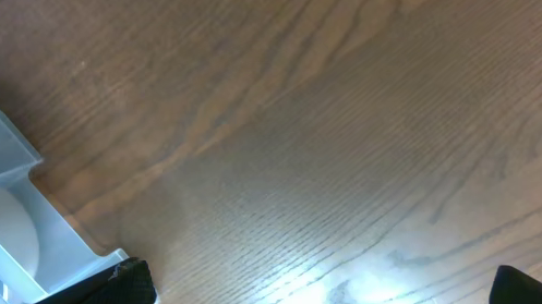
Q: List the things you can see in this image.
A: wooden surface, pale plastic object, black gripper tips
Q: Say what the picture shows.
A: A mostly bare brown wooden surface is seen from a gripper's camera, with a pale plastic object at the left edge and black gripper tips at the bottom.
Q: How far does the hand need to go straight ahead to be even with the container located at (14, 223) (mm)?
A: 171 mm
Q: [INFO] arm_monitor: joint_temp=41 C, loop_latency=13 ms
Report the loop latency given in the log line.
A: 13 ms
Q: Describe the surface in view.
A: It is a brown wooden surface with visible grain and a bright patch of reflected light.
